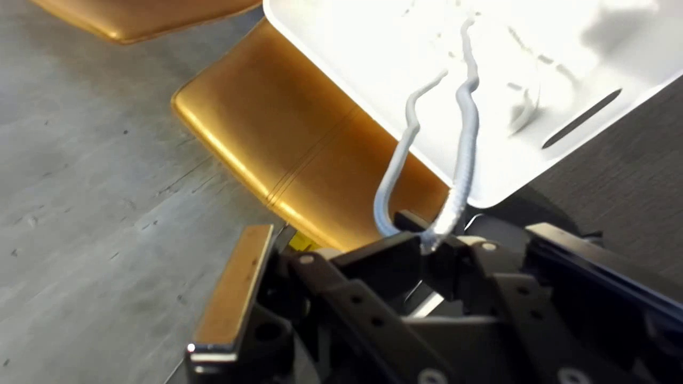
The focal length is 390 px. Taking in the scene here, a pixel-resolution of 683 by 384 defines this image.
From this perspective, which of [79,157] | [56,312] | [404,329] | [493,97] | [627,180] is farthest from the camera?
[627,180]

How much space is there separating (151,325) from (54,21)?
0.512 metres

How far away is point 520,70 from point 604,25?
0.104 meters

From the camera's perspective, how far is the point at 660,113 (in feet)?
3.951

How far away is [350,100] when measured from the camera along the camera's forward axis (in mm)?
610

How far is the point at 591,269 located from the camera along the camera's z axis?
110 mm

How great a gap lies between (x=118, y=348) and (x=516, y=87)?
22.76 inches

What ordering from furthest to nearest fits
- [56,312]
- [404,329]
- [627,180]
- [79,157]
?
[627,180]
[79,157]
[56,312]
[404,329]

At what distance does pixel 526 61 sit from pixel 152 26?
0.480 meters

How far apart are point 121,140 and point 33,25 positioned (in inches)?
9.30

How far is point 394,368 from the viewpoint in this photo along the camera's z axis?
70 millimetres

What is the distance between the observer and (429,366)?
0.071 metres

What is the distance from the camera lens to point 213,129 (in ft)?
1.548

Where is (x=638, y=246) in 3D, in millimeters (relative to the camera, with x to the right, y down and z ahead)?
(1071, 193, 1411)

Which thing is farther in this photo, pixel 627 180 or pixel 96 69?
pixel 627 180

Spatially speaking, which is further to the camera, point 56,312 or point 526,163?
point 526,163

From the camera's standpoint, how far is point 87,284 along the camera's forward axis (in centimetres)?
38.9

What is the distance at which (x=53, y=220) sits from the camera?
0.411 metres

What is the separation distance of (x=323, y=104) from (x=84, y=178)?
0.321 metres

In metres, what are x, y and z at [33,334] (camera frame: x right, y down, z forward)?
(-0.266, 0.123, 0.339)

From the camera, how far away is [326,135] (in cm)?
55.2

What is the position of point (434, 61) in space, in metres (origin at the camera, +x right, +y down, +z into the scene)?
(0.139, -0.196, 0.585)
